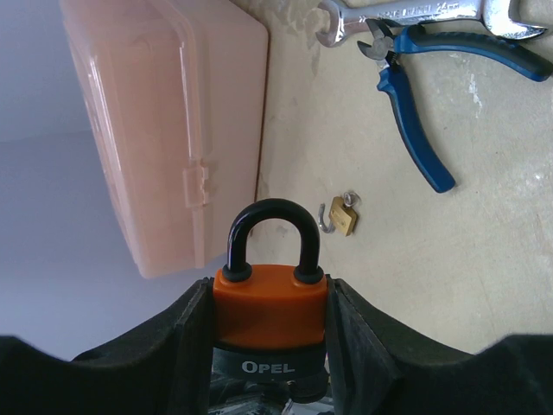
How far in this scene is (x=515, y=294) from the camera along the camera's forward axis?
0.28 metres

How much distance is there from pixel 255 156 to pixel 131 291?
43.7cm

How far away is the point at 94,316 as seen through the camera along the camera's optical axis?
2.481 feet

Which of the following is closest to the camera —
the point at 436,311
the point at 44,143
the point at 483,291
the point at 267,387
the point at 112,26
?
the point at 267,387

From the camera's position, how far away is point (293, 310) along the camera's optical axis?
0.13 meters

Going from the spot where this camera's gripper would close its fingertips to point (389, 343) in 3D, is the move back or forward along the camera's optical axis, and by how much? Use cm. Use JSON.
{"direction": "back", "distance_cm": 7.2}

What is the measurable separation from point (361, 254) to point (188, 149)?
0.26 metres

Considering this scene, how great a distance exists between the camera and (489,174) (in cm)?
27.2

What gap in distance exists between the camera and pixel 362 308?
0.336 feet

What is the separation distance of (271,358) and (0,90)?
0.82 m

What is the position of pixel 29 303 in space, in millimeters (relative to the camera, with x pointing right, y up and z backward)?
(-486, -190, -730)

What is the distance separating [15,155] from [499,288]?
3.104 ft

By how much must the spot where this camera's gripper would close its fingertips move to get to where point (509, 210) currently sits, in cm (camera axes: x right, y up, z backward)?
(16.9, 2.6, -11.9)

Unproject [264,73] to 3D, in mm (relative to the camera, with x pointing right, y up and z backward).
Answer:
(-15, 174, -492)

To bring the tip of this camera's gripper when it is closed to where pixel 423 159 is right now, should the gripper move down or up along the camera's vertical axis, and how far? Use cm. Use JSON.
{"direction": "up", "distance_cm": 6.7}

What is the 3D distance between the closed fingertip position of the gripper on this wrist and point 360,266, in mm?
318

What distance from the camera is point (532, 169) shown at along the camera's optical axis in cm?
24.5

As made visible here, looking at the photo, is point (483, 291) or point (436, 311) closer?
point (483, 291)

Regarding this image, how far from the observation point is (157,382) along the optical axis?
67 millimetres

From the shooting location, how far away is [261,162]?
593mm

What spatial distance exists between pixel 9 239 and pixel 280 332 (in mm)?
834

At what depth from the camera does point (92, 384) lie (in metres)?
0.05

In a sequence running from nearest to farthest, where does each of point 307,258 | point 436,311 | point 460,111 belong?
point 307,258 < point 460,111 < point 436,311

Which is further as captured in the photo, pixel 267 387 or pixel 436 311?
pixel 436 311

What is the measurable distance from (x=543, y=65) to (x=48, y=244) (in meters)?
0.86

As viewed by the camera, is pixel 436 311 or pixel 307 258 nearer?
pixel 307 258

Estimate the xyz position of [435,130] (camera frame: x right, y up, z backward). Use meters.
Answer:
(0.128, 0.062, -0.302)
